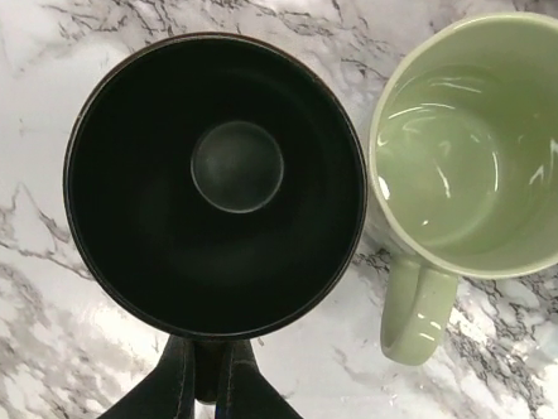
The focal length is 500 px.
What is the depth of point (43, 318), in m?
0.274
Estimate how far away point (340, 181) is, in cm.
11.4
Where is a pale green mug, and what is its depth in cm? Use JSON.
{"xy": [499, 135], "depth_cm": 23.4}
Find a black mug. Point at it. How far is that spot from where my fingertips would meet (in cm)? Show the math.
Where the fingertips would meet: at (215, 343), depth ≈ 14.9 cm
Black mug: at (213, 186), depth ≈ 14.1 cm
Forward = object depth - fingertip depth = 14.1 - 14.9 = -0.8 cm
Right of the fingertips ≈ 0.0 cm
Down from the fingertips ≈ -4.6 cm
Total distance = √(forward² + right² + down²) = √((-0.8)² + 0.0² + (-4.6)²) = 4.7 cm
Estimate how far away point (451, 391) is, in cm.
25.9
